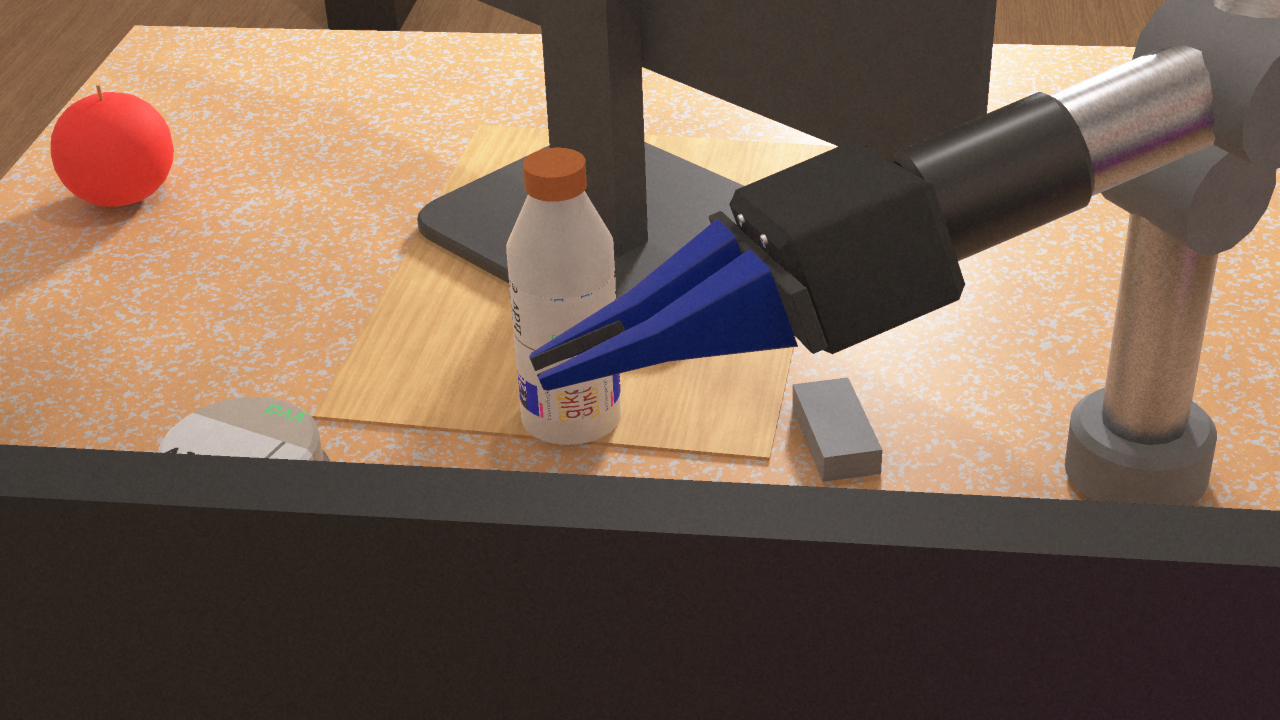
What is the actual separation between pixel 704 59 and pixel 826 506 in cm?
56.9

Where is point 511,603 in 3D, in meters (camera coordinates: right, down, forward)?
(-0.031, 0.059, 0.430)

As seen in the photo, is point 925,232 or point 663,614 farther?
point 925,232

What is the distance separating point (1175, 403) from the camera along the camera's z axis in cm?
82.5

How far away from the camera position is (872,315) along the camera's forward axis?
614mm

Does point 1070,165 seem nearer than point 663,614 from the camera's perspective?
No

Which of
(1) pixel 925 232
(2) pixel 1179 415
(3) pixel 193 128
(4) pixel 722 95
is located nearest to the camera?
(1) pixel 925 232

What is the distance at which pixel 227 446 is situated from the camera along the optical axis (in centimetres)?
66.7

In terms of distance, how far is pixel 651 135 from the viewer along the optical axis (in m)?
1.186

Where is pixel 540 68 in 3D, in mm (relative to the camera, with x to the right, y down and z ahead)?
(-72, -212, 1283)

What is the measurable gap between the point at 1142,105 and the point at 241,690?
379 millimetres

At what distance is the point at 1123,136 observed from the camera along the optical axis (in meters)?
0.635

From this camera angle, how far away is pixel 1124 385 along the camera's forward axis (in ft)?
2.715

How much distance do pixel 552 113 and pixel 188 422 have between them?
1.319ft

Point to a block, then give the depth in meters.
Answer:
[836,429], 0.888 meters

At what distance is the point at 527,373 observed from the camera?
0.892 meters

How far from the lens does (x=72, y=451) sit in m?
0.444

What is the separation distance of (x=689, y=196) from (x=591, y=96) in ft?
0.420
